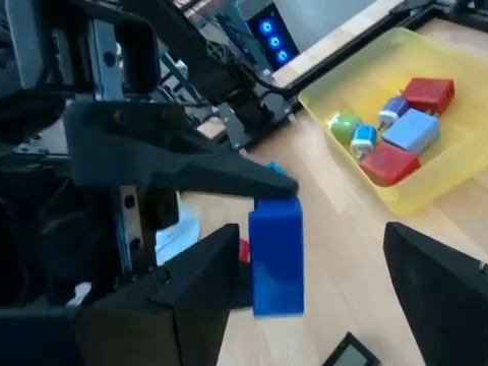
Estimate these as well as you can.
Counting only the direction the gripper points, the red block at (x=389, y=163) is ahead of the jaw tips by 0.277 metres.
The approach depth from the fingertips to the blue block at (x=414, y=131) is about 0.301 metres.
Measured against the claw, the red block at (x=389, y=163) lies right.
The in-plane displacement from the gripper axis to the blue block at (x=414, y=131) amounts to 0.145 metres to the right and 0.029 metres down.
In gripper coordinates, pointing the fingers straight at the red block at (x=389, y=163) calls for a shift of 0.112 metres to the right and 0.061 metres down.
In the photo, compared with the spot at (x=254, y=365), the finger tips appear higher.
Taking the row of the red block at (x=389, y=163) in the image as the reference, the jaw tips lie below it.
